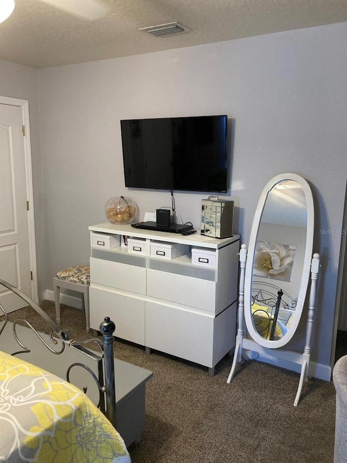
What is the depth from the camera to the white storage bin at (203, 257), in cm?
286.1
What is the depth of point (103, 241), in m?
3.34
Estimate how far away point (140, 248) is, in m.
3.16
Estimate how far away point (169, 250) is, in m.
3.04
